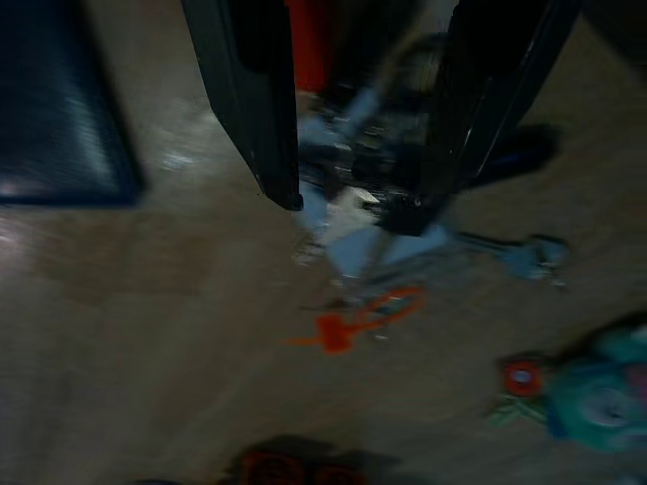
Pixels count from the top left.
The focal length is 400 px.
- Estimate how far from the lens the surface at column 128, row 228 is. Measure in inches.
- 7.5 inches.
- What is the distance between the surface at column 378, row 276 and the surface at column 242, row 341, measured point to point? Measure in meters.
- 0.103 meters.
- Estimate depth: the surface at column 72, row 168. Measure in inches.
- 6.4 inches.
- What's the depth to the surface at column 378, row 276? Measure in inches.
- 8.5 inches.
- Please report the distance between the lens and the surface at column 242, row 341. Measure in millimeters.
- 259 millimeters.
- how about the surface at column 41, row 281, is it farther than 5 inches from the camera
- Yep.
